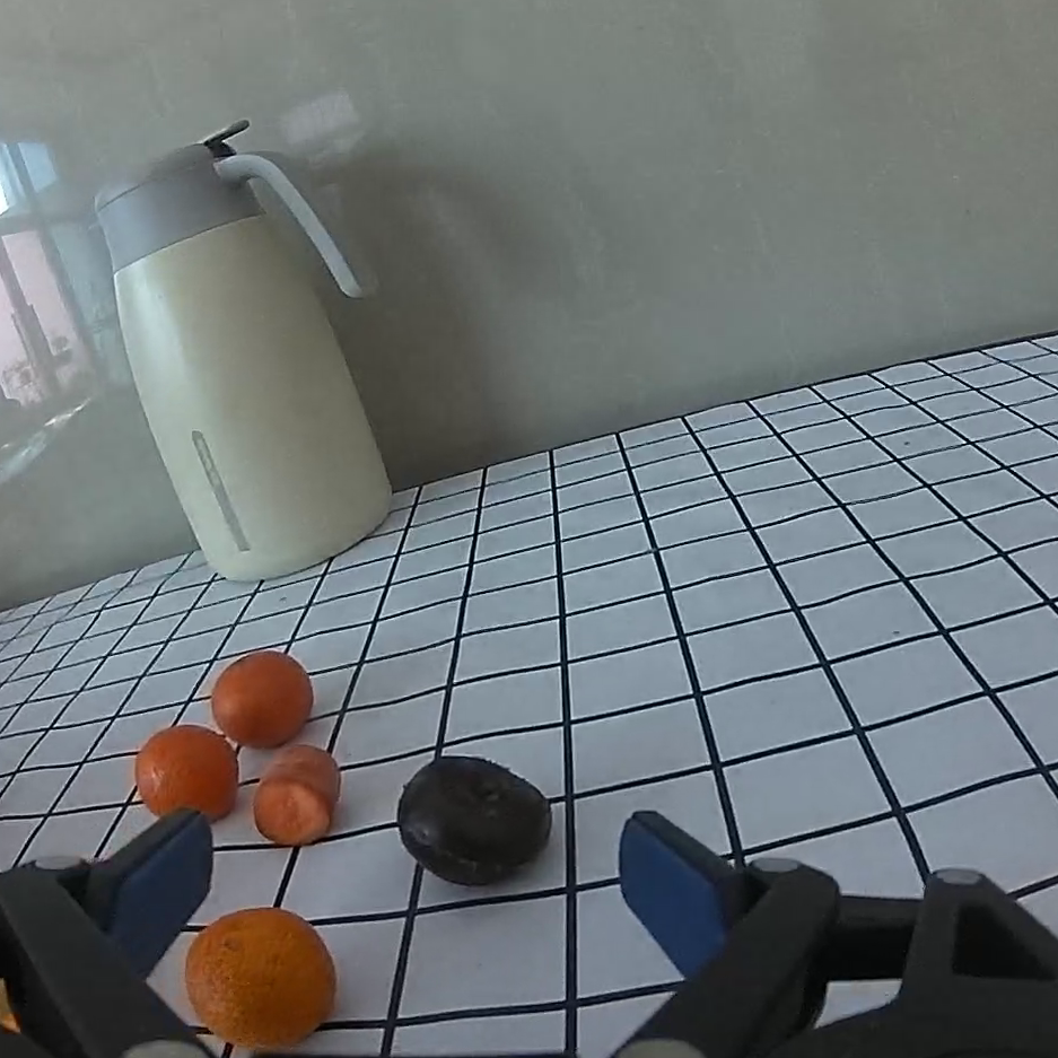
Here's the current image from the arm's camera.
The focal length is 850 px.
Estimate the distance between the camera and the cream thermos jug. Tell me briefly.
The camera is 47.9 cm from the cream thermos jug.
Estimate the distance between the camera and the orange at pixel 256,971. Tell me briefly.
The camera is 19.5 cm from the orange at pixel 256,971.
Estimate the distance between the camera and the dark fruit at pixel 470,818. Answer in a sentence.
The camera is 22.8 cm from the dark fruit at pixel 470,818.
